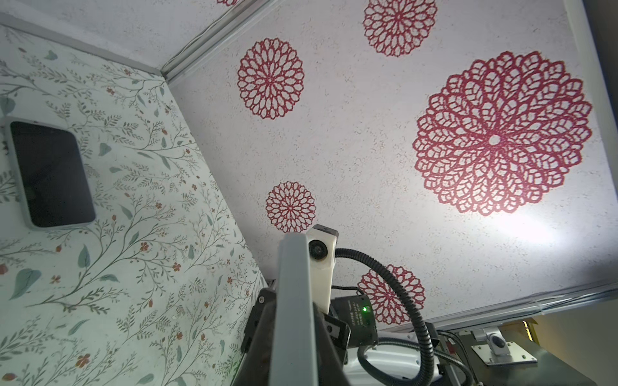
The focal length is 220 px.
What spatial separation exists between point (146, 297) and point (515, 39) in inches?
36.96

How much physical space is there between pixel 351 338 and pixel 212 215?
1.516 ft

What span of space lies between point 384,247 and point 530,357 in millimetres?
445

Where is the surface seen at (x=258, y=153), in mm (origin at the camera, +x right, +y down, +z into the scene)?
(-104, -115, 708)

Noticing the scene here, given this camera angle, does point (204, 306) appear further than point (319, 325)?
Yes

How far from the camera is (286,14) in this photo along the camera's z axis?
60.3cm

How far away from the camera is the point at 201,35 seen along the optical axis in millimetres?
632

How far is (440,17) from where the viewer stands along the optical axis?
0.531 meters

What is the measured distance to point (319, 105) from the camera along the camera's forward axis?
2.086ft

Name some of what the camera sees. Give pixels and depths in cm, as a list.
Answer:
- wall [522, 230]: 59.4 cm

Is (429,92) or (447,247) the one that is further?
(447,247)

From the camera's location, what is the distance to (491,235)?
0.612 meters

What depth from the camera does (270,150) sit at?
69.7 cm

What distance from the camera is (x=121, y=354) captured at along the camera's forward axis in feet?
1.028

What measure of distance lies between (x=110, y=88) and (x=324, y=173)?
556 mm

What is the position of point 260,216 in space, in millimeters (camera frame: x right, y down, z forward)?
(-107, 81, 756)

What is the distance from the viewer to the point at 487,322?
646mm
